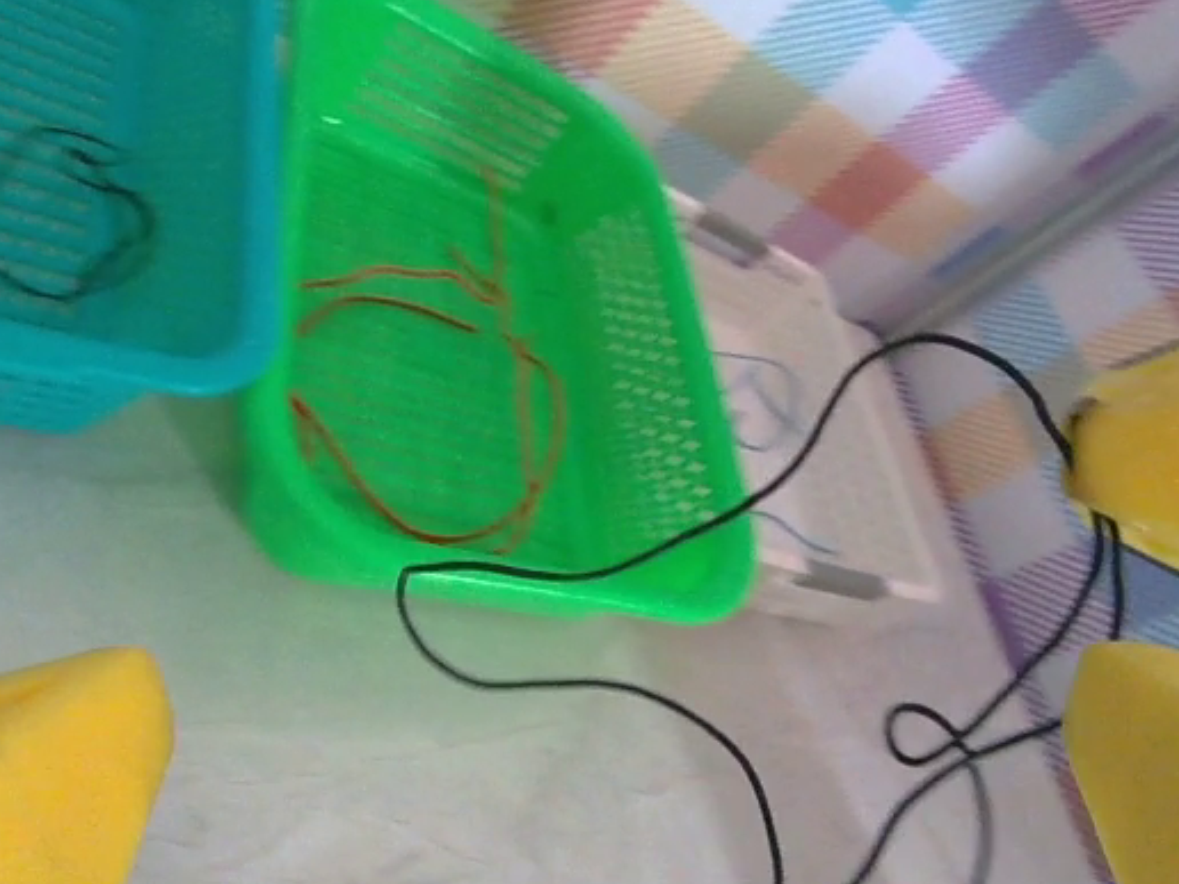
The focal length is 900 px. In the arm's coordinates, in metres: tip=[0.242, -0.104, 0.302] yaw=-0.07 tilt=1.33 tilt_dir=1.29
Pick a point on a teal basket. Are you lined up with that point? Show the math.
Teal basket: pixel (231, 147)
Spot straight below the gripper: below the image
Error right in the image: about -0.051 m
Error up in the image: about 0.287 m
Image right, in the arm's axes = (cos(yaw), sin(yaw)) = (cos(-0.07), sin(-0.07)) = (0.998, -0.070)
Image up, in the arm's axes = (-sin(yaw), cos(yaw)) = (0.070, 0.998)
Move = error right * image right + error up * image up = -0.051 * (0.998, -0.070) + 0.287 * (0.070, 0.998) = (-0.031, 0.290) m
Goal = tip + move = (0.242, -0.104) + (-0.031, 0.290) = (0.211, 0.186) m
Length of the move = sqrt((-0.031)^2 + 0.290^2) = 0.292 m
Lined up (within 0.02 m)? 0.292 >= 0.02, so no
